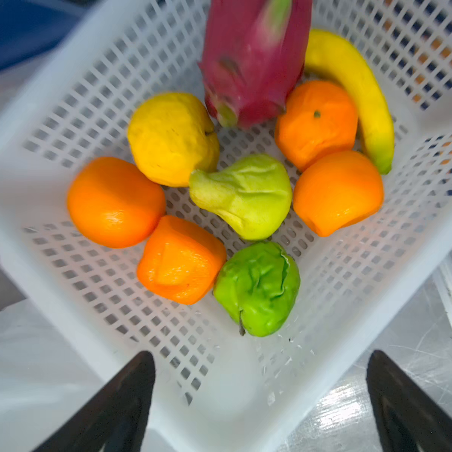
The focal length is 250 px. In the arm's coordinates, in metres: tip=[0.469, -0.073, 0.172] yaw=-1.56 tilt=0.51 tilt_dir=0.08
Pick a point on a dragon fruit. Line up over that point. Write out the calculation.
Dragon fruit: pixel (257, 32)
Spot straight below the gripper: (262, 298)
Gap right in the picture ≈ -0.002 m
Gap up in the picture ≈ 0.169 m
Picture right, in the arm's axes = (cos(yaw), sin(yaw)) = (cos(-1.56), sin(-1.56)) = (0.011, -1.000)
Picture up, in the arm's axes = (-sin(yaw), cos(yaw)) = (1.000, 0.011)
Move = gap right × picture right + gap up × picture up = -0.002 × (0.011, -1.000) + 0.169 × (1.000, 0.011) = (0.169, 0.004) m
Goal = tip + move = (0.469, -0.073) + (0.169, 0.004) = (0.638, -0.069) m
Length of the move = √(0.169² + 0.004²) = 0.169 m
Lined up before the move (within 0.02 m)? 0.169 ≥ 0.02, so no
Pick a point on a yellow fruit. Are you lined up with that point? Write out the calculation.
Yellow fruit: pixel (171, 134)
Spot straight below the gripper: (262, 298)
Gap right in the picture ≈ -0.068 m
Gap up in the picture ≈ 0.115 m
Picture right, in the arm's axes = (cos(yaw), sin(yaw)) = (cos(-1.56), sin(-1.56)) = (0.011, -1.000)
Picture up, in the arm's axes = (-sin(yaw), cos(yaw)) = (1.000, 0.011)
Move = gap right × picture right + gap up × picture up = -0.068 × (0.011, -1.000) + 0.115 × (1.000, 0.011) = (0.114, 0.069) m
Goal = tip + move = (0.469, -0.073) + (0.114, 0.069) = (0.583, -0.004) m
Length of the move = √(0.114² + 0.069²) = 0.133 m
Lined up (within 0.02 m)? 0.133 ≥ 0.02, so no
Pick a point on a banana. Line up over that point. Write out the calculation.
Banana: pixel (335, 60)
Spot straight below the gripper: (262, 298)
Gap right in the picture ≈ 0.066 m
Gap up in the picture ≈ 0.191 m
Picture right, in the arm's axes = (cos(yaw), sin(yaw)) = (cos(-1.56), sin(-1.56)) = (0.011, -1.000)
Picture up, in the arm's axes = (-sin(yaw), cos(yaw)) = (1.000, 0.011)
Move = gap right × picture right + gap up × picture up = 0.066 × (0.011, -1.000) + 0.191 × (1.000, 0.011) = (0.192, -0.064) m
Goal = tip + move = (0.469, -0.073) + (0.192, -0.064) = (0.661, -0.137) m
Length of the move = √(0.192² + (-0.064)²) = 0.202 m
Lined up before the move (within 0.02 m)? 0.202 ≥ 0.02, so no
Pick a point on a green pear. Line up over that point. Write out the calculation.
Green pear: pixel (244, 193)
Spot straight below the gripper: (262, 298)
Gap right in the picture ≈ -0.014 m
Gap up in the picture ≈ 0.073 m
Picture right, in the arm's axes = (cos(yaw), sin(yaw)) = (cos(-1.56), sin(-1.56)) = (0.011, -1.000)
Picture up, in the arm's axes = (-sin(yaw), cos(yaw)) = (1.000, 0.011)
Move = gap right × picture right + gap up × picture up = -0.014 × (0.011, -1.000) + 0.073 × (1.000, 0.011) = (0.073, 0.015) m
Goal = tip + move = (0.469, -0.073) + (0.073, 0.015) = (0.542, -0.058) m
Length of the move = √(0.073² + 0.015²) = 0.075 m
Lined up before the move (within 0.02 m)? 0.075 ≥ 0.02, so no
